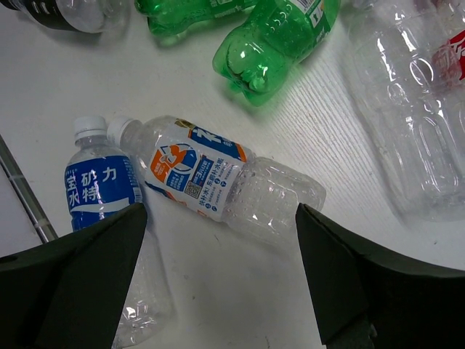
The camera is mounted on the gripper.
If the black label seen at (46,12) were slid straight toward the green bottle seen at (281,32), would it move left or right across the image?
Right.
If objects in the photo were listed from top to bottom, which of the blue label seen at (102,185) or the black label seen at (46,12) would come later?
The blue label.
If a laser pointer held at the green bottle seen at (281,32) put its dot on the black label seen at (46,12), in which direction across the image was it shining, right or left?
Left.
